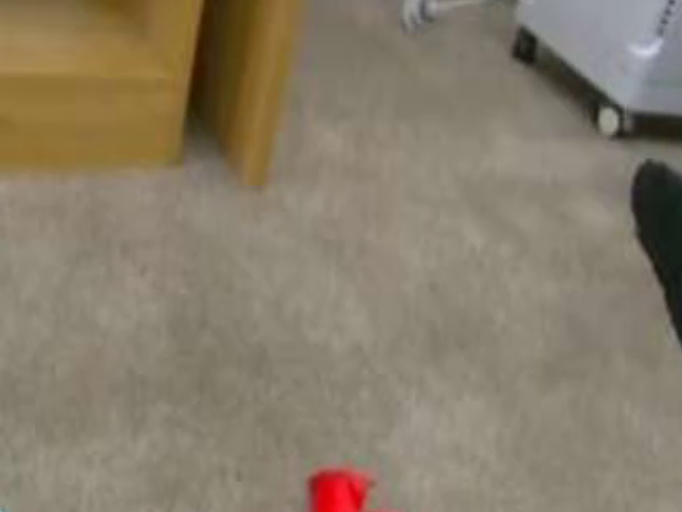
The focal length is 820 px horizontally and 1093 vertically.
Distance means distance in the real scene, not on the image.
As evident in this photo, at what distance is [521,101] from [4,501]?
1.162 m

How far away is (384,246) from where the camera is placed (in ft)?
3.354

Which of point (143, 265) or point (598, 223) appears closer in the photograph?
point (143, 265)

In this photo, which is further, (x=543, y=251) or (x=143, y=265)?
(x=543, y=251)

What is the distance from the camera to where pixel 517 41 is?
1.717 meters

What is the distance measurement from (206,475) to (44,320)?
7.62 inches

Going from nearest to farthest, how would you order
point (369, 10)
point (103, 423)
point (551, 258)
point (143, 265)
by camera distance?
point (103, 423), point (143, 265), point (551, 258), point (369, 10)

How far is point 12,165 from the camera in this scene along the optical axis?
2.931ft

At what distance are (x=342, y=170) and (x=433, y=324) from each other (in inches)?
10.53

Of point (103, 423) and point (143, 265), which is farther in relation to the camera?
point (143, 265)

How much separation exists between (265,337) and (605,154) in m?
0.856

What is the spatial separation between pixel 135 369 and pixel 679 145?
46.63 inches

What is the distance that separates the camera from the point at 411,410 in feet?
2.683

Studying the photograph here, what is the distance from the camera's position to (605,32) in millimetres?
1516

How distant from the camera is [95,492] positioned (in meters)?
0.623

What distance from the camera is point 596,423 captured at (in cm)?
89.9

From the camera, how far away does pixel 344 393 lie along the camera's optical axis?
31.73 inches

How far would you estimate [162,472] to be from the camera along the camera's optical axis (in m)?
0.662

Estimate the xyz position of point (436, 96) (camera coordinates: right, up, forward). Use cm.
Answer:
(16.0, 20.7, 144.5)

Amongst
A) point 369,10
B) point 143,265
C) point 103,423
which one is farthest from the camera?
point 369,10

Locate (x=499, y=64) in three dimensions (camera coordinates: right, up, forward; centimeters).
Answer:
(30.6, 28.5, 166.5)

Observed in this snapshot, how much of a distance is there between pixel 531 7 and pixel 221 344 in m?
1.116

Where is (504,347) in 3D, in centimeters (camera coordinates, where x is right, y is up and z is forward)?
(17.6, -7.6, 94.5)
